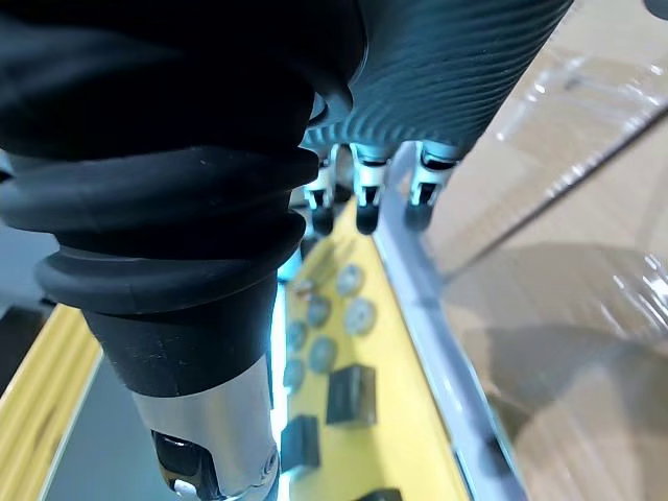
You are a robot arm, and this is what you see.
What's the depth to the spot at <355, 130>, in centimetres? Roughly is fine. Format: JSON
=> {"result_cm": 10}
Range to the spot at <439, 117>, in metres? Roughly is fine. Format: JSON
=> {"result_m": 0.10}
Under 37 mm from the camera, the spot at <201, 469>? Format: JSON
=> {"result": false}
